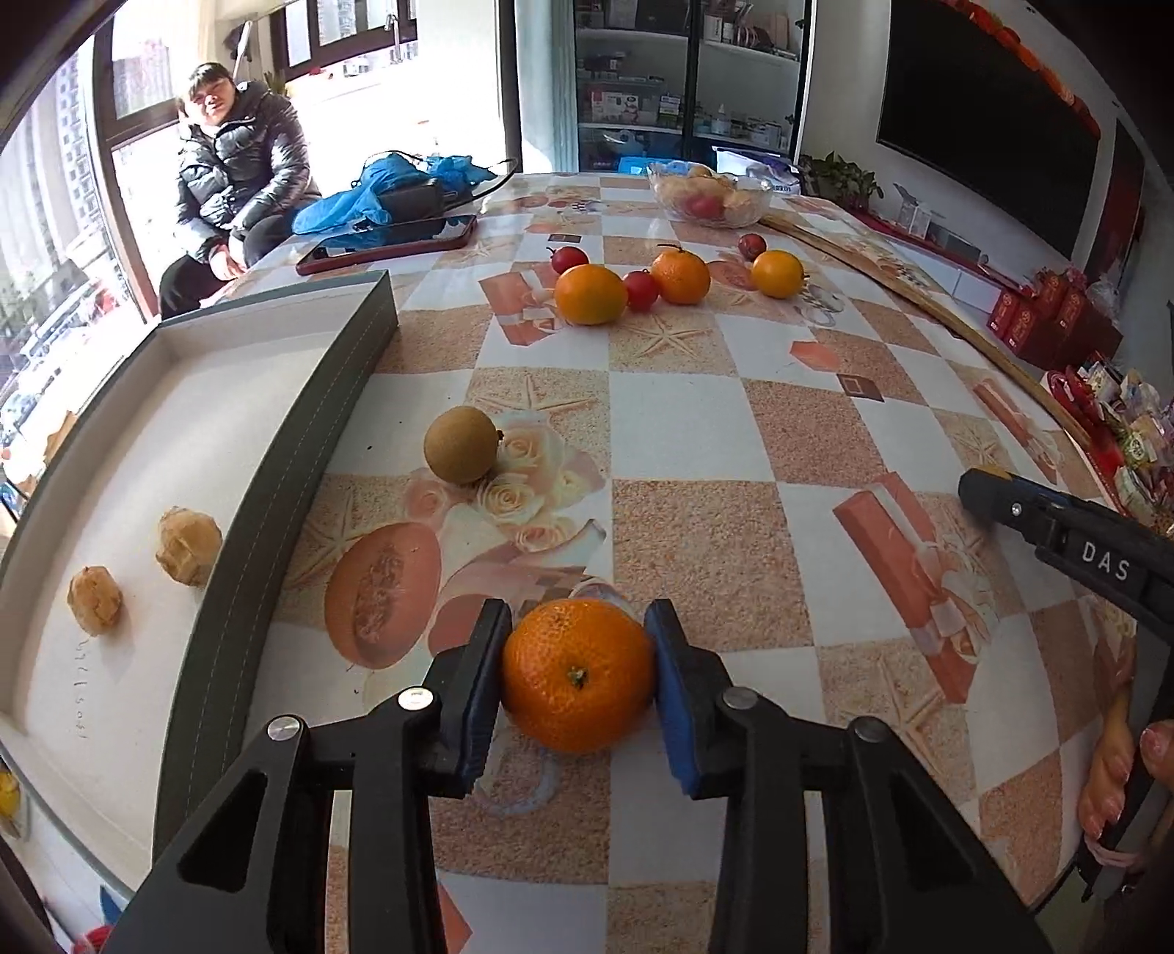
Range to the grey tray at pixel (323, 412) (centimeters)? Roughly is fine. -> 16
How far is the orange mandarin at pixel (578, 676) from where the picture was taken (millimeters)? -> 88
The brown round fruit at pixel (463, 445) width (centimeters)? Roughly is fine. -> 3
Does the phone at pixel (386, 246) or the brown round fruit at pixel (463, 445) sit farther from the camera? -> phone
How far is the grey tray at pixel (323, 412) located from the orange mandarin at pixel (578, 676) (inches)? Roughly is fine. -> 6
